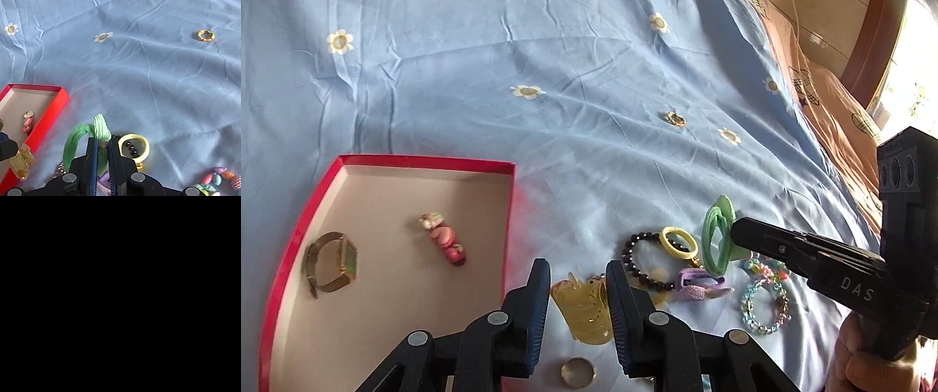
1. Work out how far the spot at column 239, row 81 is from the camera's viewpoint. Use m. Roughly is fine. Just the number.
0.19
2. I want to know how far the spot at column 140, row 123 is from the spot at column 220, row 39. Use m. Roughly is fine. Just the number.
0.20
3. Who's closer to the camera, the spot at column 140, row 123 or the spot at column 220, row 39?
spot at column 140, row 123
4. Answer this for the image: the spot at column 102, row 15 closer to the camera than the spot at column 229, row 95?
no
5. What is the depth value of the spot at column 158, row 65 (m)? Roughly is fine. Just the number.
0.27
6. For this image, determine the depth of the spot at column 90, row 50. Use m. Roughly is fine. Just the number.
0.37
